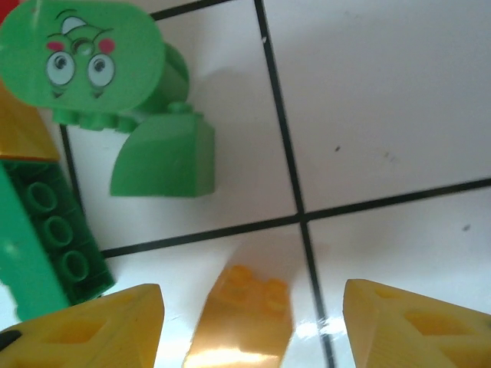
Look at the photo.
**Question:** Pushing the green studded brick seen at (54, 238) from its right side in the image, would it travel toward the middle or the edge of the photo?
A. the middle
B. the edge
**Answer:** B

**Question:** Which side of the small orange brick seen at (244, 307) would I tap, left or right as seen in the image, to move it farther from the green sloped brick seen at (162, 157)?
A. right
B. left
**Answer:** B

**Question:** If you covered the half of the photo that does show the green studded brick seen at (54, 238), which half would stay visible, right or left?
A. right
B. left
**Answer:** A

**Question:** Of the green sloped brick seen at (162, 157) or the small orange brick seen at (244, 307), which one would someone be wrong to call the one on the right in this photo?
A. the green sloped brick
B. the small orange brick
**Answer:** A

